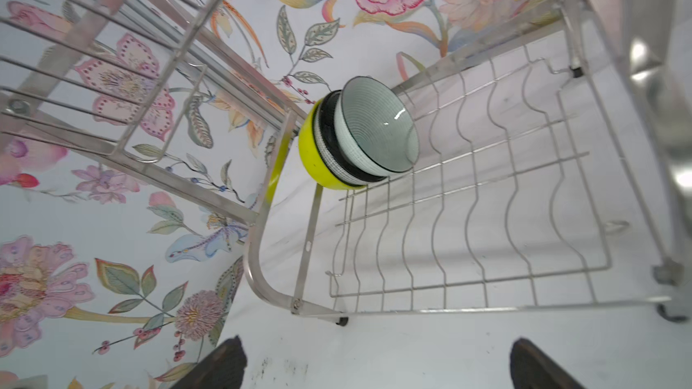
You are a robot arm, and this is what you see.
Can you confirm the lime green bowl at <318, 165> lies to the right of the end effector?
No.
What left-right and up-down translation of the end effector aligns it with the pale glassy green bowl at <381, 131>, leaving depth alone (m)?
right by 0.014, up by 0.008
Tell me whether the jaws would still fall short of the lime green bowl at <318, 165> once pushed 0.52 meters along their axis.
No.
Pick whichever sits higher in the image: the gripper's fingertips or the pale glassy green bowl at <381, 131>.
The pale glassy green bowl at <381, 131>.
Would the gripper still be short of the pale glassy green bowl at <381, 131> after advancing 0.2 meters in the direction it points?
Yes.
